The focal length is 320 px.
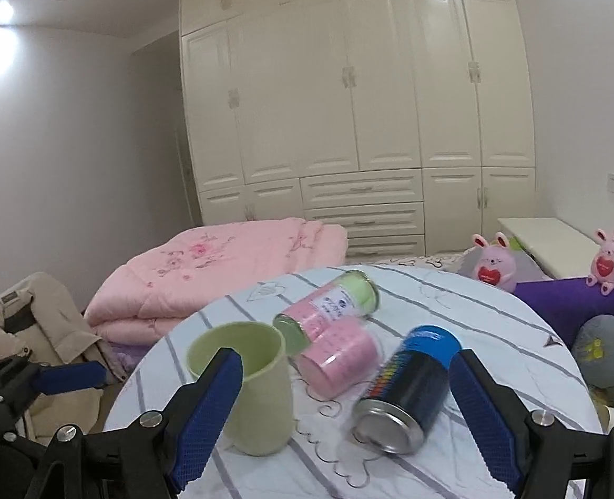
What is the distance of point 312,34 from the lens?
179.8 centimetres

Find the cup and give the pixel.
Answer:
(248,388)

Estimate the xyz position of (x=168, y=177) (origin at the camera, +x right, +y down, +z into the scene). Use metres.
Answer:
(-1.582, -0.818, 3.398)

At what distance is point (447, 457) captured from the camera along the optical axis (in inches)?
8.05

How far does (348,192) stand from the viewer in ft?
6.917

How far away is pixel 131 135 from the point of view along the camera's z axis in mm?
2774

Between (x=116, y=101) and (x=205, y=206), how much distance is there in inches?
61.47

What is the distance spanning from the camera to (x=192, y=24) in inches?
75.65

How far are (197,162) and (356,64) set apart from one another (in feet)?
4.319

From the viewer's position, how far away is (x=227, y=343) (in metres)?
0.269

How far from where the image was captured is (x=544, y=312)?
606 millimetres

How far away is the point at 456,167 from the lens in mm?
1881

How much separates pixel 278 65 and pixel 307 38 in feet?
0.876

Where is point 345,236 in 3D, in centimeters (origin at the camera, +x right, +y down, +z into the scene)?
(19.8, -6.6, 169.1)

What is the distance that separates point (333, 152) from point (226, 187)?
816 millimetres

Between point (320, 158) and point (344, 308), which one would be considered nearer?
point (344, 308)

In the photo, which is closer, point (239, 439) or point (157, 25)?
point (239, 439)

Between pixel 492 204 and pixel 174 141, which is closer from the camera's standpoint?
pixel 492 204
